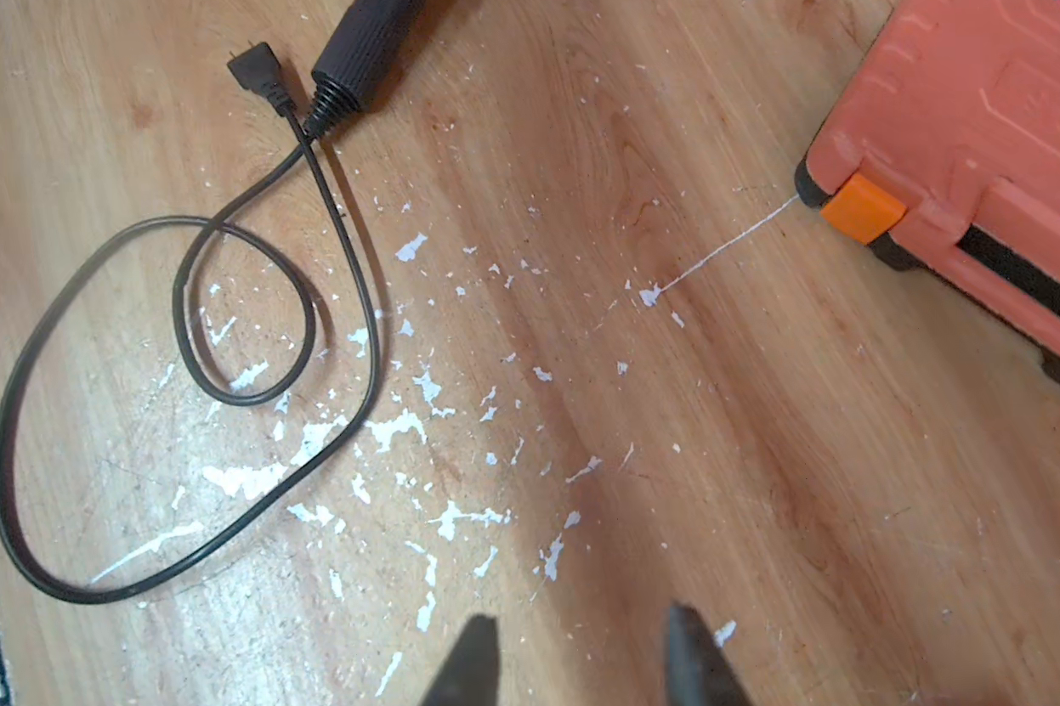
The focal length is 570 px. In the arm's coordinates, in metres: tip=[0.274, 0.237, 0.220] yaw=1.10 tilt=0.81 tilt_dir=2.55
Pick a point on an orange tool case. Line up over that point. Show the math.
Orange tool case: at (1057, 109)
Where the gripper would land: (535, 569)
Offset right in the image ≈ 0.295 m
Offset up in the image ≈ 0.236 m
Image right, in the arm's axes = (cos(yaw), sin(yaw)) = (cos(1.10), sin(1.10)) = (0.454, 0.891)
Image up, in the arm's axes = (-sin(yaw), cos(yaw)) = (-0.891, 0.454)
Move = offset right × image right + offset up × image up = 0.295 × (0.454, 0.891) + 0.236 × (-0.891, 0.454) = (-0.076, 0.370) m
Goal = tip + move = (0.274, 0.237) + (-0.076, 0.370) = (0.198, 0.607) m
Length of the move = √((-0.076)² + 0.370²) = 0.378 m
Already lined up (within 0.02 m)? 0.378 ≥ 0.02, so no
